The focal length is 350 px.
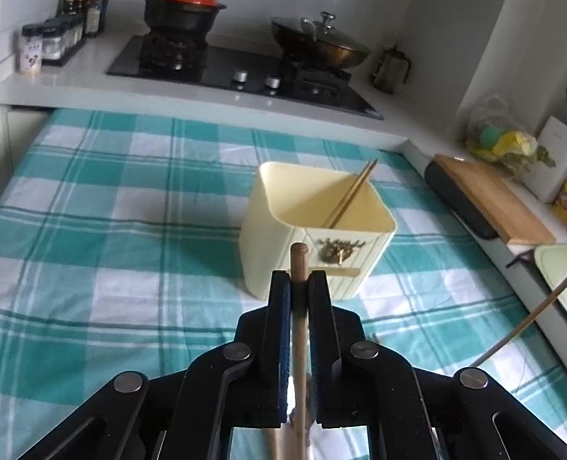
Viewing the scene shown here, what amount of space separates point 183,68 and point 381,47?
0.871 metres

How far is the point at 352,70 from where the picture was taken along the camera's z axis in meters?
1.309

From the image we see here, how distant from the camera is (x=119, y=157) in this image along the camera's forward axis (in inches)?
22.42

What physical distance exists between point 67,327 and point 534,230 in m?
0.873

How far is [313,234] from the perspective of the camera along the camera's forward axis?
37.2 centimetres

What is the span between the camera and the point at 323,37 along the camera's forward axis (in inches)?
33.33

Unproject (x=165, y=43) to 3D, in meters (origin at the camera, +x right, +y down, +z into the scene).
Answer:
(-0.326, -0.495, 0.815)

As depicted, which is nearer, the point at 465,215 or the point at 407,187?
the point at 465,215

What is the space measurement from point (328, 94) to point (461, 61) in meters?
0.473

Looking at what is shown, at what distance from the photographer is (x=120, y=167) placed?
1.797 feet

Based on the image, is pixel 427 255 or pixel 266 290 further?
pixel 427 255

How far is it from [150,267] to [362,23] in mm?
1246

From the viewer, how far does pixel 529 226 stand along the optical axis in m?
0.656

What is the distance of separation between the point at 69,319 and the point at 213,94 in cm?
59.0

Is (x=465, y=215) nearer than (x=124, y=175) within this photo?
No

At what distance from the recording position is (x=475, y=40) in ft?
2.882

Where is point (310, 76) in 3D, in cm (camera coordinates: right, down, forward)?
(7.6, -44.9, 96.1)

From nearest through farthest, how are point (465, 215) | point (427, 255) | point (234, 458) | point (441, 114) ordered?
point (234, 458) < point (427, 255) < point (465, 215) < point (441, 114)

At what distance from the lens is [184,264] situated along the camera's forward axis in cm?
44.3

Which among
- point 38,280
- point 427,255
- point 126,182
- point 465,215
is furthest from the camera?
point 465,215

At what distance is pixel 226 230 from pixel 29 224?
29.4 cm

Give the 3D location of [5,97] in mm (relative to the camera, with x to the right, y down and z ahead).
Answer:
(-617, -268, 553)

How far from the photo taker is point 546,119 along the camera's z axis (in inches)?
33.91
